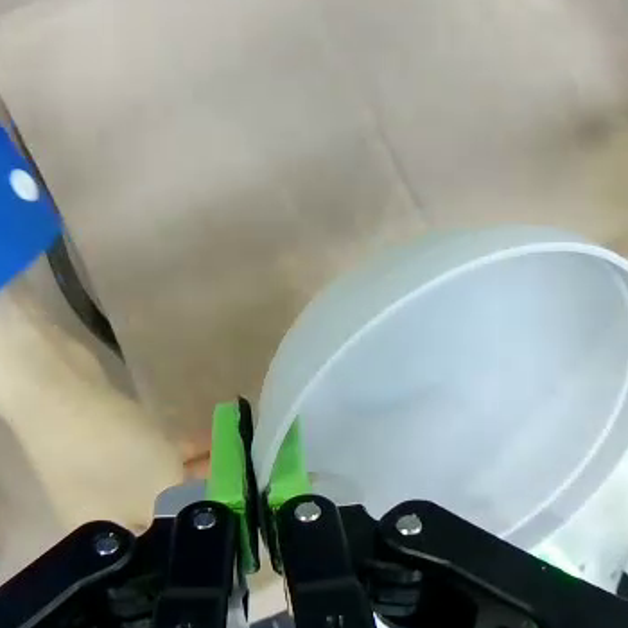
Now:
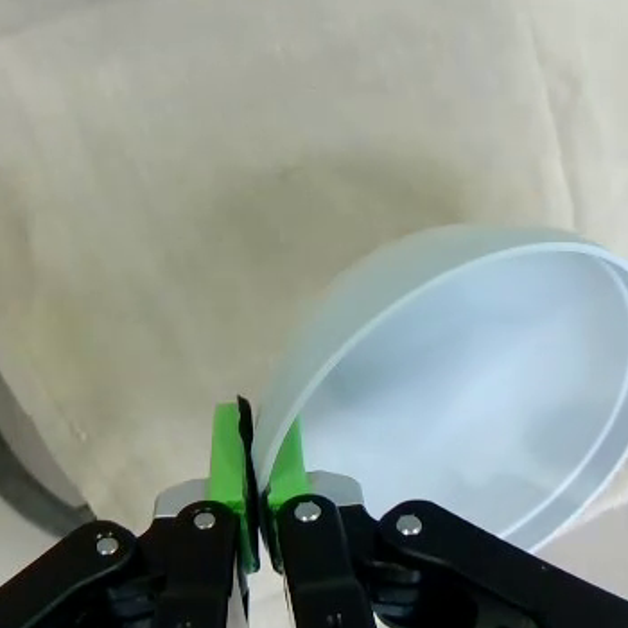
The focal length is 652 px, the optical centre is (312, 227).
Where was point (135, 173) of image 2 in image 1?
[142, 146]
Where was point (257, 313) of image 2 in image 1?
[209, 216]
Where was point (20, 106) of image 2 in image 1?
[86, 118]
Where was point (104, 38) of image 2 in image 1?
[124, 84]
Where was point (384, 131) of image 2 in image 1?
[265, 116]
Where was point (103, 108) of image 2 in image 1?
[125, 116]
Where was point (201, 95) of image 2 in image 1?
[171, 107]
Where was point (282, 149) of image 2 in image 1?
[213, 130]
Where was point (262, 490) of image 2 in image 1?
on the gripper
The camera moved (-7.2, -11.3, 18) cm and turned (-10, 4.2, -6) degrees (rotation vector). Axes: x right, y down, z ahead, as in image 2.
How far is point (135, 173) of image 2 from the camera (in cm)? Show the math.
Same point in image 1: (142, 146)
Lens distortion: small
Corrected for the turn = (142, 146) rotated by (10, -4.2, 6) degrees = (98, 2)
Shift in y = 2 - 173 = -171 px
Pixels from centre = 2 - 227 = -225 px
Depth = (focal length * move down - pixels from centre * move ahead) / shift = (652 * (-11.3) - (-225) * 18) / (-171) = (-7367.6 - (-4050)) / (-171) = -3317.6 / (-171) = 19.4 cm
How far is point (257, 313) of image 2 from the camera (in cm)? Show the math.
Same point in image 1: (209, 216)
Lens distortion: small
Corrected for the turn = (209, 216) rotated by (10, -4.2, 6) degrees = (165, 86)
Shift in y = 86 - 313 = -227 px
Pixels from centre = 86 - 227 = -141 px
Depth = (focal length * move down - pixels from centre * move ahead) / shift = (652 * (-11.3) - (-141) * 18) / (-227) = (-7367.6 - (-2538)) / (-227) = -4829.6 / (-227) = 21.3 cm
